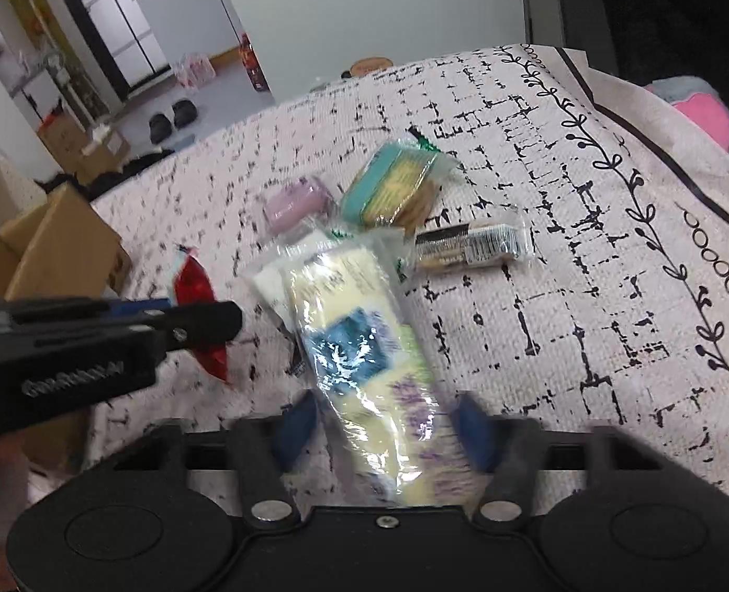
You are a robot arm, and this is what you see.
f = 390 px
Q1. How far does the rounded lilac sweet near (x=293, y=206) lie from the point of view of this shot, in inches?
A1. Depth: 9.0 in.

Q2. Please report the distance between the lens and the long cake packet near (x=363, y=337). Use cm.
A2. Depth: 13.3 cm.

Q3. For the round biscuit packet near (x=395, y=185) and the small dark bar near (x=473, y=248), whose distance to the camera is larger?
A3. The round biscuit packet sits farther back.

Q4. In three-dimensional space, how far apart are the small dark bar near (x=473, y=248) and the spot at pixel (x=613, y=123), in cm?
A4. Roughly 18.1 cm.

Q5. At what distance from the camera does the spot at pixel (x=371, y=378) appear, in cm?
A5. The depth is 12.7 cm.

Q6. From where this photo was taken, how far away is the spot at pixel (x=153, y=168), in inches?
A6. Somewhere near 15.2 in.

